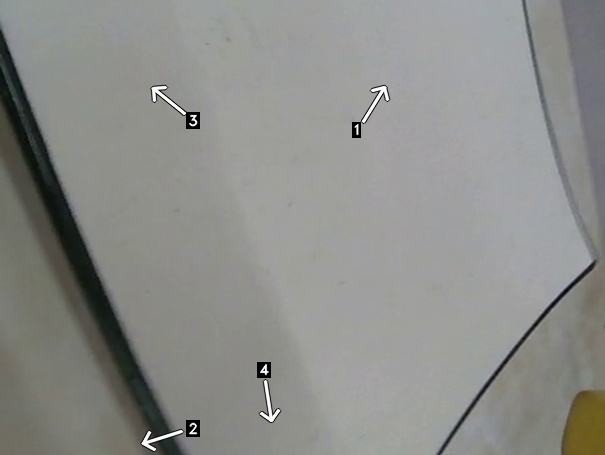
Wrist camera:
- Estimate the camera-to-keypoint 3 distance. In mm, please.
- Roughly 140 mm.
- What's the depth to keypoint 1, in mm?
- Approximately 208 mm.
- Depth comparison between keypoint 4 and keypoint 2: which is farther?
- That's keypoint 4.
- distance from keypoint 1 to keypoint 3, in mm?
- The distance is about 93 mm.
